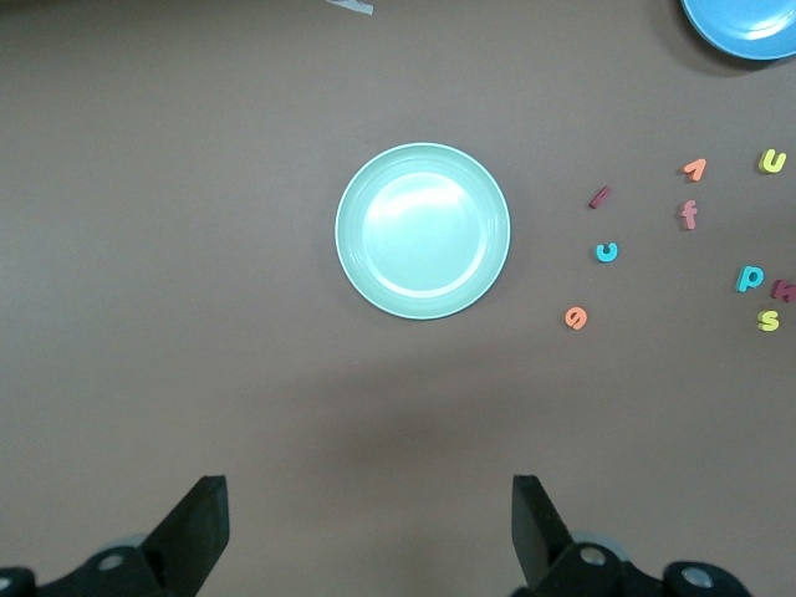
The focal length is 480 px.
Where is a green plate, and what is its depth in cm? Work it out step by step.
Position in the image: (422, 230)
Endpoints: (422, 143), (422, 319)
Apparent span = 319 - 143 = 176 px
True span ≈ 19.8 cm
Distance = focal length * true span / apparent span = 480 * 19.8 / 176 = 54.0 cm
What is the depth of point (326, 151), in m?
0.56
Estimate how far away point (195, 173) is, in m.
0.56
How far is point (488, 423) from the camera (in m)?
0.59
